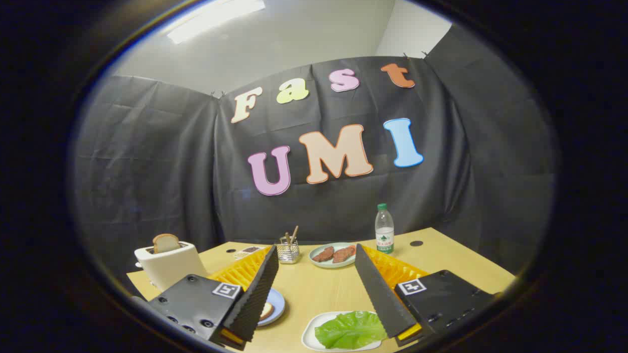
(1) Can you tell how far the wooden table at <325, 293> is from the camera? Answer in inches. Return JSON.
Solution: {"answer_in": 12.9}
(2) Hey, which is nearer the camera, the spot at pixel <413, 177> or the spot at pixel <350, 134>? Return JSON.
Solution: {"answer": "spot at pixel <413, 177>"}
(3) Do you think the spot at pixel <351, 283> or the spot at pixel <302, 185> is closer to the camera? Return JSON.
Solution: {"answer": "spot at pixel <351, 283>"}
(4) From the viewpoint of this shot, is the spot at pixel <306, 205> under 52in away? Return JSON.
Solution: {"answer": true}
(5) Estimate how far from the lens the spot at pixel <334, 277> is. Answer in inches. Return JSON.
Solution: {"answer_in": 16.3}
